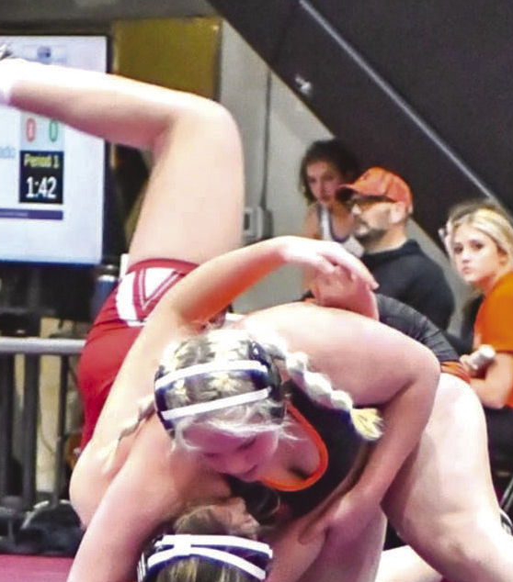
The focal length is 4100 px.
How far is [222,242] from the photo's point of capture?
7.97m

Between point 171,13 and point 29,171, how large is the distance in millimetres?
3149

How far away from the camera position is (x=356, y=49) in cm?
1474

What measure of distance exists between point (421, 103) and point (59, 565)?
227cm

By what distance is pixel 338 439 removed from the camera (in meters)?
6.41

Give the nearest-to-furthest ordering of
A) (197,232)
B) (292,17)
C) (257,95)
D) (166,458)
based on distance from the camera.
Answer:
(166,458) → (197,232) → (292,17) → (257,95)

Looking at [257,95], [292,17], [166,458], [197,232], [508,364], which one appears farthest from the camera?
[257,95]

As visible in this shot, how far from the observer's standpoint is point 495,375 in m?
12.7

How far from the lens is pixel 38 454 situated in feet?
60.7

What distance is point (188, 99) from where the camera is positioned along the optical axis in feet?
26.2

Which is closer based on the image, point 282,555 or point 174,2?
point 282,555

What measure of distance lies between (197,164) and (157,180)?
0.09 meters

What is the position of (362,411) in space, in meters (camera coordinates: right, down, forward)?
(0.16, 0.19, 6.34)

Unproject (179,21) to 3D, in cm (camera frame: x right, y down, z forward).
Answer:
(-34, -121, 1841)

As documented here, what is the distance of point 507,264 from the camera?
12867 mm

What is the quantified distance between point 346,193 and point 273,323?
24.7 feet

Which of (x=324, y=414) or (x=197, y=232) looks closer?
(x=324, y=414)

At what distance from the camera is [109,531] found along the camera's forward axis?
617 cm

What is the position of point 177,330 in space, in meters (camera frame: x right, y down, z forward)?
(-0.13, 0.06, 6.66)

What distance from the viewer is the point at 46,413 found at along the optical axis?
18307 mm

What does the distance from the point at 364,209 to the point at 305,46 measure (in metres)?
2.06

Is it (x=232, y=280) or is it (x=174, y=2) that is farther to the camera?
(x=174, y=2)

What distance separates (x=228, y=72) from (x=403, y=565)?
11006 mm
